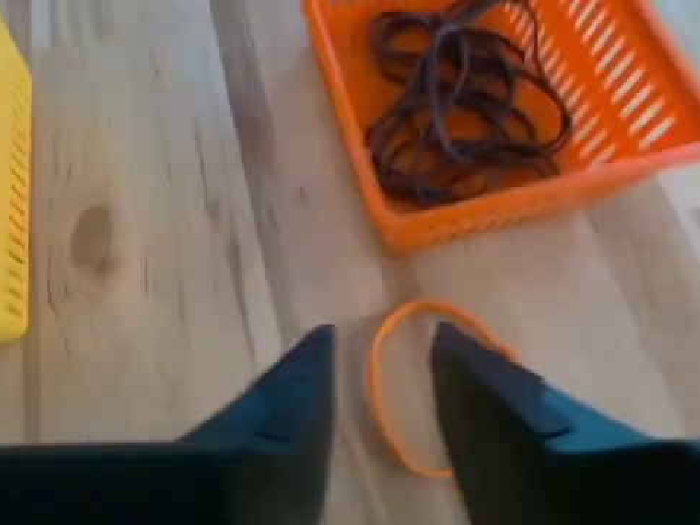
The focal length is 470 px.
Work out how far the spot at (x=226, y=318) is from the camera's viewpoint. Answer in centimeters. Return JSON.

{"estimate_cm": 17.9}

Depth reading at the spot at (x=547, y=61)? Answer in centimeters. Return JSON.

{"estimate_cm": 20.4}

Need the closer of the spot at (x=185, y=276) and the spot at (x=150, y=102) to the camera. Return JSON.

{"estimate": "spot at (x=185, y=276)"}

Could you work out the distance between the spot at (x=185, y=276) and the spot at (x=518, y=148)? Answer in centimeters. Return JSON.

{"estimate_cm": 14.4}

What distance is the spot at (x=376, y=210) from the camera at? Answer in centimeters. Return JSON.

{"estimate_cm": 13.2}

the camera and the spot at (x=518, y=148) less than 10cm apart? Return JSON.

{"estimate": false}

Report the depth value at the spot at (x=285, y=271). Answer in centimeters. Return JSON.

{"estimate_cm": 18.6}

